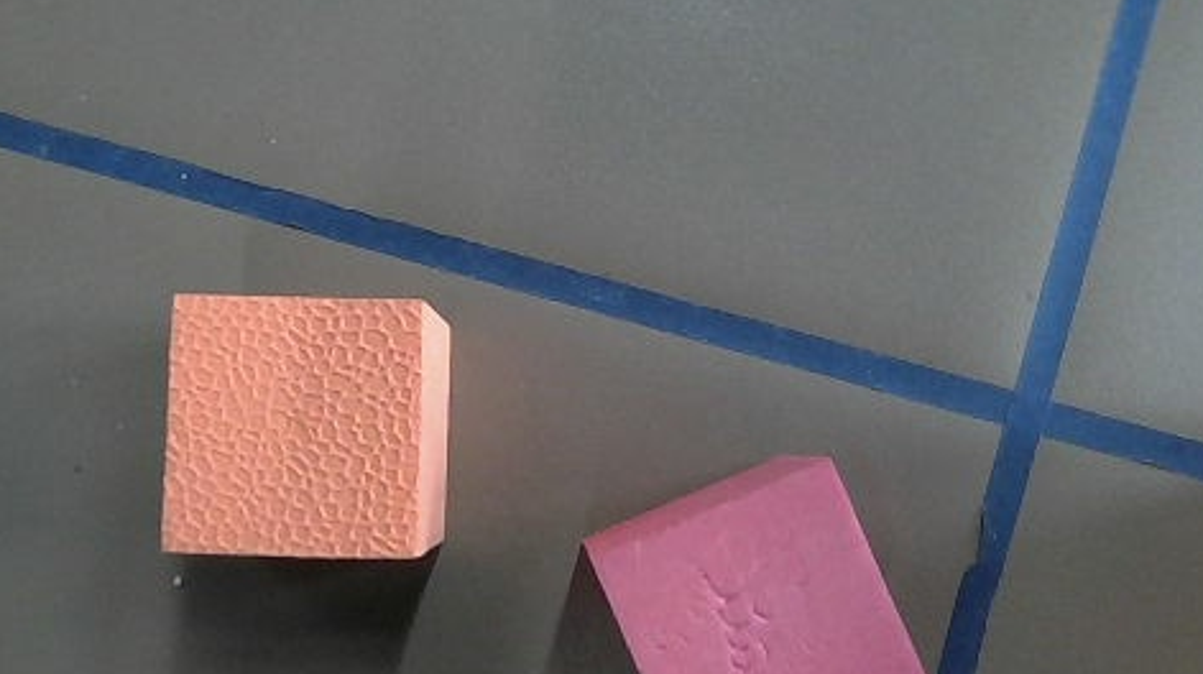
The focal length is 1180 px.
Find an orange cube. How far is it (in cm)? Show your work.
Location: (307, 402)
Edge pixels: (303, 554), (310, 299)
Size in pixels = √((310 − 303)² + (554 − 299)²) = 255 px
True size ≈ 5.9 cm
Depth = focal length × true size ÷ size in pixels = 1180 × 5.9 ÷ 255 = 27.3 cm
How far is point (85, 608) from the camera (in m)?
0.332
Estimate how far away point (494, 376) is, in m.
0.330
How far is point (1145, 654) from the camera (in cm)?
32.0
